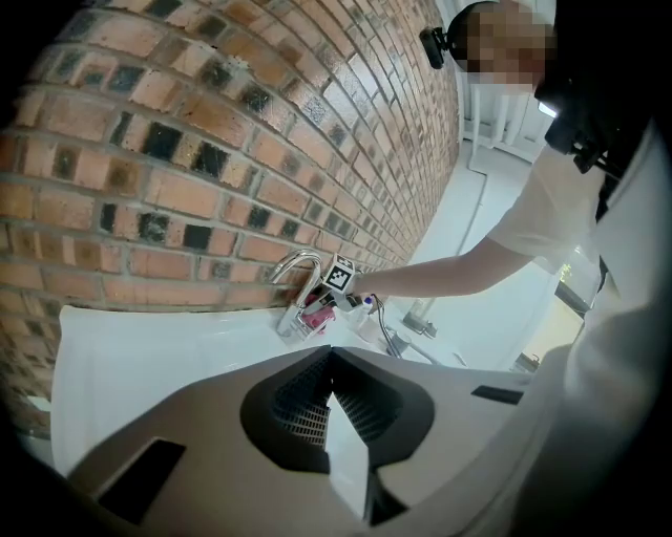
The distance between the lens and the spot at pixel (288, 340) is forty-one centimetres.
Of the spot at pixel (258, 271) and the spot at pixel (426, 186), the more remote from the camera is the spot at pixel (426, 186).
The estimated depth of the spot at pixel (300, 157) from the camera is twenty-seven centimetres.
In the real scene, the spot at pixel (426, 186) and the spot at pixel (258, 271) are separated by one hundred six centimetres, point to point.
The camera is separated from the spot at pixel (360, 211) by fifty centimetres.
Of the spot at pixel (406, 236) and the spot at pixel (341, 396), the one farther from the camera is the spot at pixel (406, 236).
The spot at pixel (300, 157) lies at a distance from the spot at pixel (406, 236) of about ninety-five centimetres.
